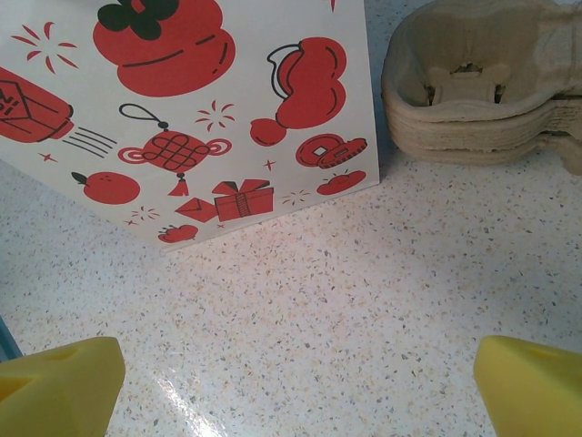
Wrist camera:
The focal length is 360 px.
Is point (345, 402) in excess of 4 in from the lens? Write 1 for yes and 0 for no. 1
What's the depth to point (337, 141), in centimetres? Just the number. 25
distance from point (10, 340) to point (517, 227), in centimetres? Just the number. 47
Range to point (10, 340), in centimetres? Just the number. 35
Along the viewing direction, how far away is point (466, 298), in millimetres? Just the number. 255
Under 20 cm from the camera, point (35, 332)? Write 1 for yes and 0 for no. 0
